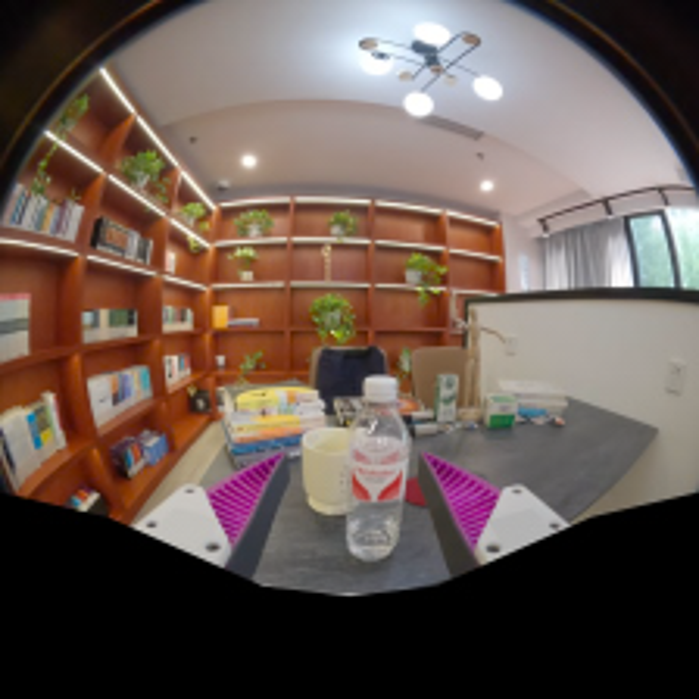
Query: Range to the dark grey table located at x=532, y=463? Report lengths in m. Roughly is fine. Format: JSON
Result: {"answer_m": 0.43}
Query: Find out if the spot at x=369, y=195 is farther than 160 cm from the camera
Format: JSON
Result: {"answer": true}
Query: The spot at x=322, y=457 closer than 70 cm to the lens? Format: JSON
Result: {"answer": true}
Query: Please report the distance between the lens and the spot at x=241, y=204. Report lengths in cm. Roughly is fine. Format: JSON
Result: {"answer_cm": 231}
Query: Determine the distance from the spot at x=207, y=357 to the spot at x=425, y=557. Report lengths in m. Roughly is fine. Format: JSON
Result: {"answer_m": 2.63}
